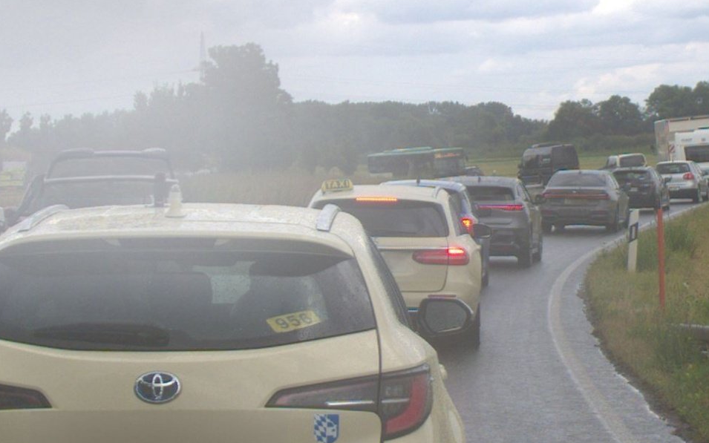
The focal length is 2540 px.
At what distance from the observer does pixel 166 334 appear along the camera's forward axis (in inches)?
291

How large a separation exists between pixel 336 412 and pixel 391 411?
0.15 m

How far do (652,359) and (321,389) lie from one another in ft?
45.0

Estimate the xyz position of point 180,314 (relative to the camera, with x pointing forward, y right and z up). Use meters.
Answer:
(7.68, -0.53, -0.28)

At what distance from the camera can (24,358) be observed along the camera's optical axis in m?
6.97

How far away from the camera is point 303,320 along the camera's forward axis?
304 inches

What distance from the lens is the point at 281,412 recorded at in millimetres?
6857

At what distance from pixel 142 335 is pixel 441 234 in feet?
44.6

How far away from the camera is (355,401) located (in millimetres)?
6901

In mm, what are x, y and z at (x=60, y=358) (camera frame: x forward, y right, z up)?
(6943, -803, -374)

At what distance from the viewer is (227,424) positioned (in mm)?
6823

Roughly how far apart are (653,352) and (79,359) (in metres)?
14.6

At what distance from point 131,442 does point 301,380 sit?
0.49 metres

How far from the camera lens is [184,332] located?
747 centimetres

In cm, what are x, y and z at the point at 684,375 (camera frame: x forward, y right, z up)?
(1880, 244, -114)

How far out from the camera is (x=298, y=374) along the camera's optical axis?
692 cm

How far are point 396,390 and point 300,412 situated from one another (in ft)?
0.92

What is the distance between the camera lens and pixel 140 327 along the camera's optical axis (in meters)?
8.54
